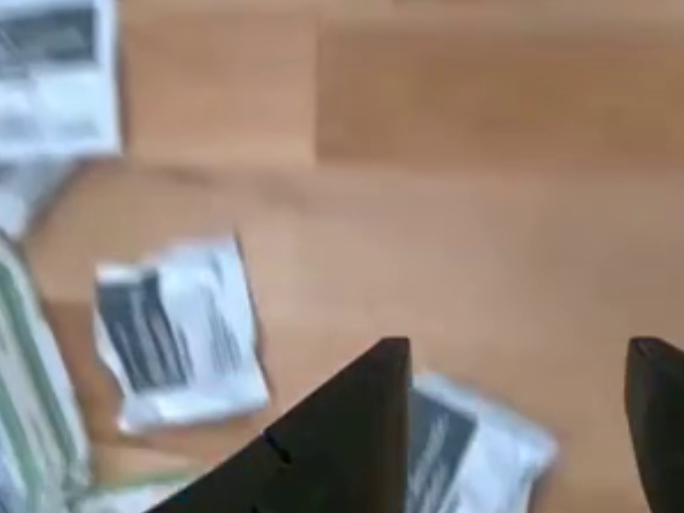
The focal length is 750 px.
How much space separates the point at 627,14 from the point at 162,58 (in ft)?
0.435

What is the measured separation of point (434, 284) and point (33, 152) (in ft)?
0.436

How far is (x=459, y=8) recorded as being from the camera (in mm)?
183

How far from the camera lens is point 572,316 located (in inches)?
6.90

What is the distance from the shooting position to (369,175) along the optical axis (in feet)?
0.649

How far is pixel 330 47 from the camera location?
7.89 inches

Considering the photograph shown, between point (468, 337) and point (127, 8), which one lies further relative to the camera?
point (127, 8)

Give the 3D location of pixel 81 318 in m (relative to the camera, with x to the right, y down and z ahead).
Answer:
(-0.079, 0.019, 0.246)

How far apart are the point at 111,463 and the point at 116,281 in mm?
56

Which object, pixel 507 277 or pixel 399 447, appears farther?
pixel 507 277

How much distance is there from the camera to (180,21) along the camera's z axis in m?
0.222

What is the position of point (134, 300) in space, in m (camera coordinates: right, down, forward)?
(-0.059, 0.013, 0.232)

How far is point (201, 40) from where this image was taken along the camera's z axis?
0.219 metres

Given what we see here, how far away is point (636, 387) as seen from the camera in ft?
0.311

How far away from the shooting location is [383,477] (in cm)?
8.3

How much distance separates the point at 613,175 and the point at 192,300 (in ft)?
0.403

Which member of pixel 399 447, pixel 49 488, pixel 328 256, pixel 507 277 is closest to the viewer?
pixel 399 447

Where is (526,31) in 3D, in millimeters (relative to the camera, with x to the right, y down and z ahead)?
(45, -55, 176)

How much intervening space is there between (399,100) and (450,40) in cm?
2.0

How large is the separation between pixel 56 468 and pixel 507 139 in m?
0.175

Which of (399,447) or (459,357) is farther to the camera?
(459,357)

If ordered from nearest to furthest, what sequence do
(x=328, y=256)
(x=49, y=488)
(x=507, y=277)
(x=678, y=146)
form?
1. (x=678, y=146)
2. (x=507, y=277)
3. (x=328, y=256)
4. (x=49, y=488)

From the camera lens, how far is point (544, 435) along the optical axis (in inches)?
7.05
